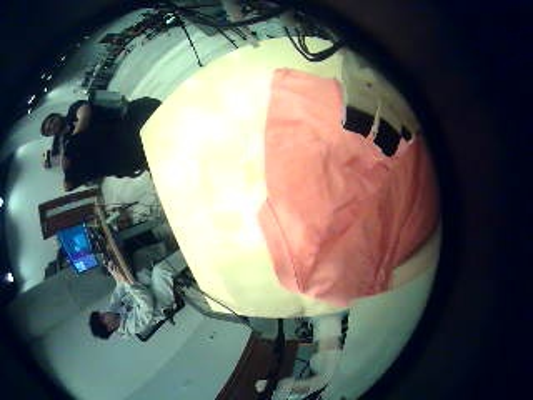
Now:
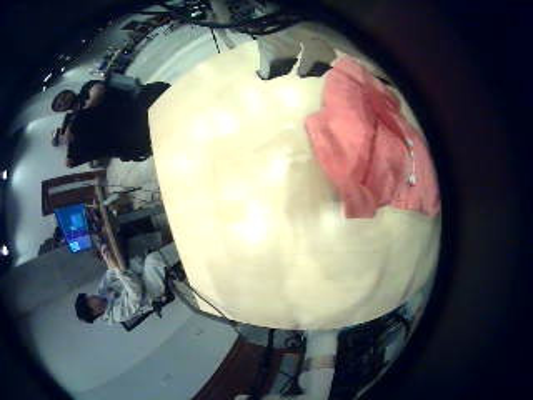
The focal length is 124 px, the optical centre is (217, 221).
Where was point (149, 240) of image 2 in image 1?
[153, 252]
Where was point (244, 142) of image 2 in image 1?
[234, 158]
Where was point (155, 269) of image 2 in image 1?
[164, 278]
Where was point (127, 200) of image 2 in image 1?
[126, 216]
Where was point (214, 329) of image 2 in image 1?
[226, 329]
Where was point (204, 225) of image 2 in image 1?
[207, 234]
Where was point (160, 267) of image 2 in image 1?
[168, 276]
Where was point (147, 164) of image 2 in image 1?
[142, 178]
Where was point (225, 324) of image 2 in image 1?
[237, 323]
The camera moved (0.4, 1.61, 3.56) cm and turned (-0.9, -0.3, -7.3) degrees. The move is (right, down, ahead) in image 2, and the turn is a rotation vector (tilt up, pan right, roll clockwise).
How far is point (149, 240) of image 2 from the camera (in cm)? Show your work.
Same point in image 1: (153, 252)
Lens distortion: too large to triangulate
Depth ≈ 121.5 cm
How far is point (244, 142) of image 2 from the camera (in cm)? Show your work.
Same point in image 1: (234, 158)
Lens distortion: too large to triangulate
Depth ≈ 19.8 cm
